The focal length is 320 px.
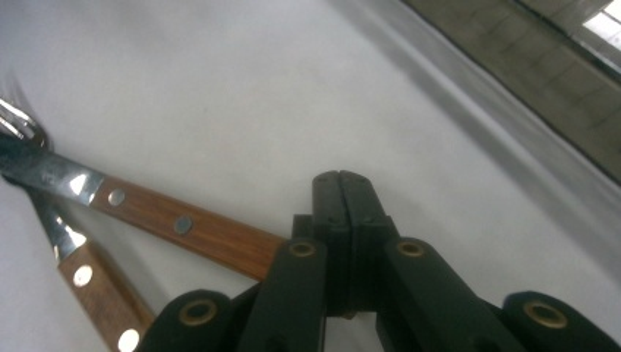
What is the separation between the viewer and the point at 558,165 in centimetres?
10.9

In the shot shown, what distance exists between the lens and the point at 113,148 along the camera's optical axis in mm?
131

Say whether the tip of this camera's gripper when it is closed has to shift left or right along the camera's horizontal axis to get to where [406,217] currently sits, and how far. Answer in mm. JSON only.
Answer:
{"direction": "right", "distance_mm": 24}

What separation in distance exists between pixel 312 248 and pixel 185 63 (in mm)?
113

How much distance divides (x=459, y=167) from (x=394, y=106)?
0.109ft

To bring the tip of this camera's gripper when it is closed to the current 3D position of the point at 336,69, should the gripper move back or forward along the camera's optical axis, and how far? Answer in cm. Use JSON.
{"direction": "forward", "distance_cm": 1.9}

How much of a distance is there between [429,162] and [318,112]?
0.151ft

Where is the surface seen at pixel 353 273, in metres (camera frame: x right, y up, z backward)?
(0.010, -0.023, -0.074)

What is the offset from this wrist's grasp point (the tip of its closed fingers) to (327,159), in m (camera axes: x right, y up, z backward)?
(-0.002, 0.013, -0.007)

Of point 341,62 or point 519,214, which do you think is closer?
point 519,214

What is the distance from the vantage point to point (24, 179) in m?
0.121

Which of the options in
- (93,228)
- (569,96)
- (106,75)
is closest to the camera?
(569,96)

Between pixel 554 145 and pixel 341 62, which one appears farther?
pixel 341 62

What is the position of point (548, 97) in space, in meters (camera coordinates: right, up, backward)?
(0.079, 0.026, -0.104)

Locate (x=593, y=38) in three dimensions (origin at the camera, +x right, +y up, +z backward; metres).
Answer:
(0.108, 0.052, -0.121)

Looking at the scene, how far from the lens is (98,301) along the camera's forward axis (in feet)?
0.326

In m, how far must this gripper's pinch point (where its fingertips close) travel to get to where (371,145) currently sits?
0.024

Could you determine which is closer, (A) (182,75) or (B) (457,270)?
(B) (457,270)

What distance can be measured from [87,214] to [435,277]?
0.416ft

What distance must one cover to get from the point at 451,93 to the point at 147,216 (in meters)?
0.120

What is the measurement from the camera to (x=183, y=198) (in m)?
0.121

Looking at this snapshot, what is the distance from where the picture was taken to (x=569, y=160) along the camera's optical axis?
109 millimetres

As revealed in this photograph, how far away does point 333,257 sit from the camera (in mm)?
74

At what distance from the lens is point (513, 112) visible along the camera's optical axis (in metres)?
0.117

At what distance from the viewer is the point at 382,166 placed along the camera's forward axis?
11.6 centimetres

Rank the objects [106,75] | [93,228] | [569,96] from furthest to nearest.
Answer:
[106,75] > [93,228] > [569,96]
